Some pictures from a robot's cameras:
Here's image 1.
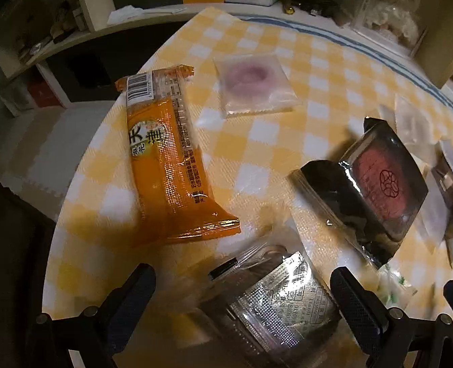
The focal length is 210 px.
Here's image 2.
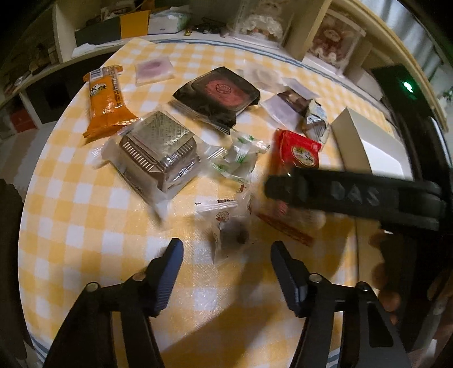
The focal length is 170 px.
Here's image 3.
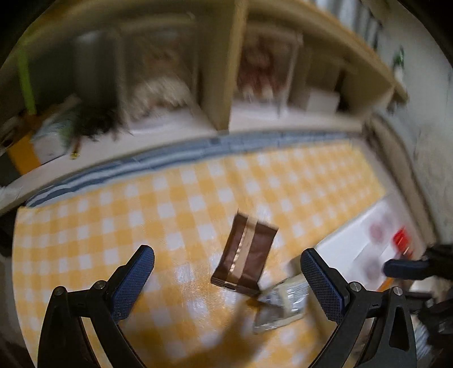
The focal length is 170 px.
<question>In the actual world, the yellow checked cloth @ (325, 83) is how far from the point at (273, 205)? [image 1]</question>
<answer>138 mm</answer>
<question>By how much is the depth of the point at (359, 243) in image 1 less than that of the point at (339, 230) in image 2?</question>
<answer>68 mm</answer>
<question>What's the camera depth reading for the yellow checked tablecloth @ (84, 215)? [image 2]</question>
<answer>140 mm</answer>
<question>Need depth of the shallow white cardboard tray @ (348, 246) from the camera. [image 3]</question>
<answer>192 mm</answer>
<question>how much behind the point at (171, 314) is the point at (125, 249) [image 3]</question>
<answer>37 mm</answer>
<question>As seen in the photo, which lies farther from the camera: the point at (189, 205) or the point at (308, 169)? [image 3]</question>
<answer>the point at (308, 169)</answer>
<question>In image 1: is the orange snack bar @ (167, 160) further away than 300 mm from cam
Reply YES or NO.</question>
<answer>NO</answer>
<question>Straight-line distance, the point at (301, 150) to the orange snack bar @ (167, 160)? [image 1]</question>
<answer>91 mm</answer>
